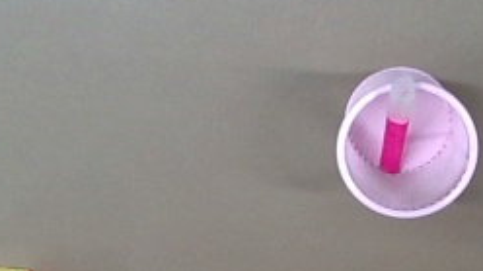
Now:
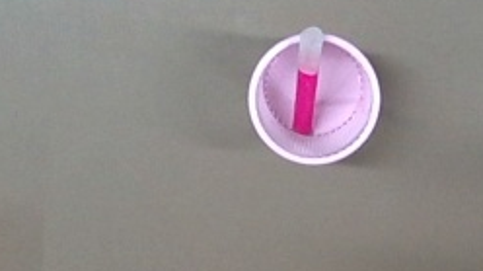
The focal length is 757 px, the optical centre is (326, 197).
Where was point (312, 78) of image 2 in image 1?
[402, 127]
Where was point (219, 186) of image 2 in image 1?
[304, 228]
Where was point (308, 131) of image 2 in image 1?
[396, 169]
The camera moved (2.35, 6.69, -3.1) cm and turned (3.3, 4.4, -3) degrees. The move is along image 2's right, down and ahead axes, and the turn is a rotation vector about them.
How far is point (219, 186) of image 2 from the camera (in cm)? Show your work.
In image 1: (304, 228)
Lens distortion: small
With the camera's turn undone = (304, 228) rotated by (-3.3, -4.4, 3) degrees = (243, 269)
Disparity in y = 269 − 186 = 83 px
Pixels from centre = 269 − 197 = 72 px
Depth = (focal length × move down − pixels from centre × move ahead) / disparity = (757 × 6.69 − 72 × (-3.1)) / 83 = (5064.33 − (-223.2)) / 83 = 5287.53 / 83 = 63.7 cm
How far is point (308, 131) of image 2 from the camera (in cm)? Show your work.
In image 1: (396, 169)
Lens distortion: small
With the camera's turn undone = (396, 169) rotated by (-3.3, -4.4, 3) degrees = (338, 215)
Disparity in y = 215 − 131 = 84 px
Pixels from centre = 215 − 197 = 18 px
Depth = (focal length × move down − pixels from centre × move ahead) / disparity = (757 × 6.69 − 18 × (-3.1)) / 84 = (5064.33 − (-55.8)) / 84 = 5120.13 / 84 = 61.0 cm
